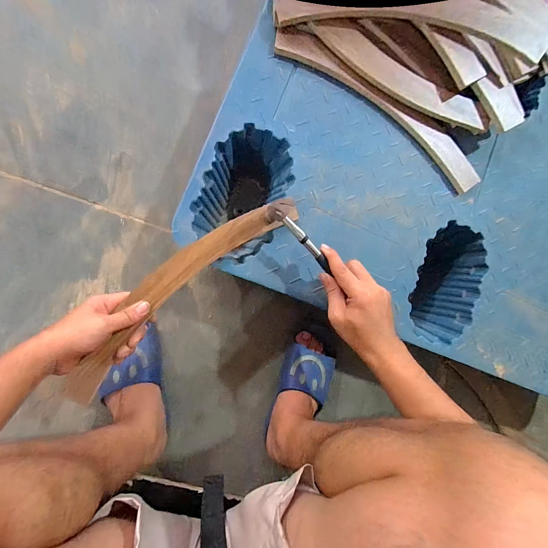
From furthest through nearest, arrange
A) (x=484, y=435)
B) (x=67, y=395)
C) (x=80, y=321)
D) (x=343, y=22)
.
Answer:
(x=67, y=395)
(x=343, y=22)
(x=80, y=321)
(x=484, y=435)

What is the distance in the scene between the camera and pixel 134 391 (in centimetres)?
48.9

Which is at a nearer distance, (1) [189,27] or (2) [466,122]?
(2) [466,122]

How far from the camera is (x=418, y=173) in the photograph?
51.7 cm

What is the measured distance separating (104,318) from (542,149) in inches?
33.71

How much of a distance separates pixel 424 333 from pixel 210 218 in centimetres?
47.6

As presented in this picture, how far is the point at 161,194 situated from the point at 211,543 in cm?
57.2

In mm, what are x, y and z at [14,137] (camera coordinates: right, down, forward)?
(-496, -262, 533)

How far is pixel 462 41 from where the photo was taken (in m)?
0.473

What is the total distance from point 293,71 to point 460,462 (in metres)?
0.573

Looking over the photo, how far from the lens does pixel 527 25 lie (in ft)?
1.519

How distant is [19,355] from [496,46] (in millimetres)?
871

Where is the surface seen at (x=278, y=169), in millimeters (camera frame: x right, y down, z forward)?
(8, -196, 522)

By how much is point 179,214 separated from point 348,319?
0.303 m

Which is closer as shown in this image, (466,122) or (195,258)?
(195,258)

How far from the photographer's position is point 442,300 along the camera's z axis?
1.929 feet

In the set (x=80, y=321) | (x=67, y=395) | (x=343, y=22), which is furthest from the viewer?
(x=67, y=395)

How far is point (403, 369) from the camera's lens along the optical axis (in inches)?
14.56

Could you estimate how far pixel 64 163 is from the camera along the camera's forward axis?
0.550 m

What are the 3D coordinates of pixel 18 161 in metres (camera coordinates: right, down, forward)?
(-0.491, -0.217, 0.534)

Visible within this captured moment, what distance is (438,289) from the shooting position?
600mm

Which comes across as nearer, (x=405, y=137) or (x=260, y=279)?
(x=260, y=279)

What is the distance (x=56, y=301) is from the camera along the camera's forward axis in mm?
543
